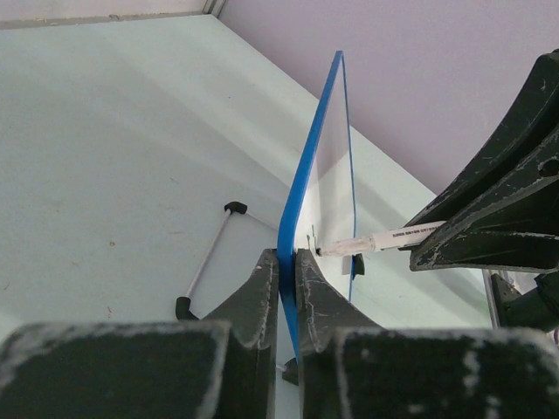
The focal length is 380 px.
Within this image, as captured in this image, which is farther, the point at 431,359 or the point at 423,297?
the point at 423,297

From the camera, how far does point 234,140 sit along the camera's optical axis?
50.4 cm

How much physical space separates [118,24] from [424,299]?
0.574m

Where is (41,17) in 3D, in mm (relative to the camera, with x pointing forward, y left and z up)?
(453, 282, 227)

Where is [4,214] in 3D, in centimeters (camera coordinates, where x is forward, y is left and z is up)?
(27.6, 19.7, -0.3)

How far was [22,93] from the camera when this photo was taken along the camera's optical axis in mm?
359

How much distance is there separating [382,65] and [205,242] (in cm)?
56.8

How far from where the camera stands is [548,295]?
1.696ft

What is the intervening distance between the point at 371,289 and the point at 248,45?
569mm

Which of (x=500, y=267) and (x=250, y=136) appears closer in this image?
(x=500, y=267)

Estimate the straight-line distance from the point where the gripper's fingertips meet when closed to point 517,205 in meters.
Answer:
0.128

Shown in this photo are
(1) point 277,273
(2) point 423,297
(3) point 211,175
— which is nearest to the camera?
(1) point 277,273

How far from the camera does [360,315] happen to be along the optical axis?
0.082m

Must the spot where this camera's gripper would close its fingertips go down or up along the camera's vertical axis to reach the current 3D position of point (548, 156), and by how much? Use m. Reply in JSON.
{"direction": "up", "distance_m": 0.044}

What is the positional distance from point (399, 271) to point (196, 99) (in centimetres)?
36.7

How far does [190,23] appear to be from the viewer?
27.14 inches

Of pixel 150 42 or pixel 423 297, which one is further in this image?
pixel 150 42

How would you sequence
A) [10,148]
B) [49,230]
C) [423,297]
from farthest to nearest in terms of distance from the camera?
[423,297]
[10,148]
[49,230]

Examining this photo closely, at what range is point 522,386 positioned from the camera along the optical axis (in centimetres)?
3.0

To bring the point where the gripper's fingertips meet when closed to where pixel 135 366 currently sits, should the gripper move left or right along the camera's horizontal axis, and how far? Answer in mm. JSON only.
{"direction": "left", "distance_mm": 17}

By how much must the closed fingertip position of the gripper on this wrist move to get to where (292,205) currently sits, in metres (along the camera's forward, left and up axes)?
(0.010, -0.001, 0.021)

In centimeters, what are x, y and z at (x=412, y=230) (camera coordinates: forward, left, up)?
(20.3, -7.3, -1.2)

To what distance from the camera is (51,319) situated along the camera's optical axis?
0.246 metres

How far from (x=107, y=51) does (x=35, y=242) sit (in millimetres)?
306

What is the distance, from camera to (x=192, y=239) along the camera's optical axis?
0.353m

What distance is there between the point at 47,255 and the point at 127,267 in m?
0.055

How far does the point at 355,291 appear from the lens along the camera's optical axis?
43.0 cm
